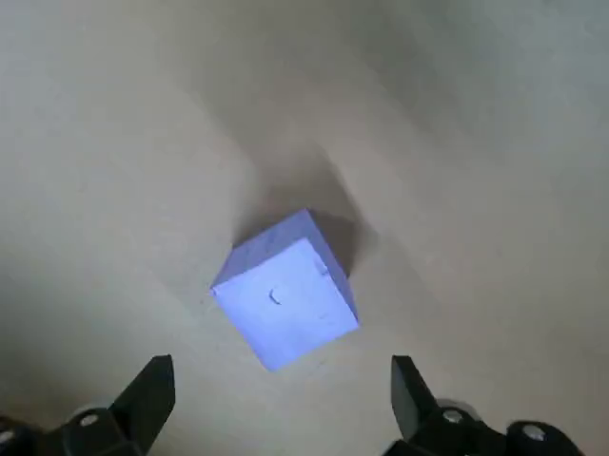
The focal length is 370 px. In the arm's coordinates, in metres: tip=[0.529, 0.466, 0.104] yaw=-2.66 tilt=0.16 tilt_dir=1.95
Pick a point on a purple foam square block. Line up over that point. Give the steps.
Purple foam square block: pixel (280, 287)
Where the gripper would land: (290, 316)
Offset right in the picture ≈ -0.005 m
Offset up in the picture ≈ 0.016 m
Picture right, in the arm's axes = (cos(yaw), sin(yaw)) = (cos(-2.66), sin(-2.66)) = (-0.886, -0.463)
Picture up, in the arm's axes = (-sin(yaw), cos(yaw)) = (0.463, -0.886)
Move = offset right × picture right + offset up × picture up = -0.005 × (-0.886, -0.463) + 0.016 × (0.463, -0.886) = (0.012, -0.012) m
New position = tip + move = (0.529, 0.466) + (0.012, -0.012) = (0.541, 0.454) m
Length of the move = √(0.012² + (-0.012)²) = 0.017 m
Lined up before the move (within 0.02 m)? 0.017 < 0.02, so yes
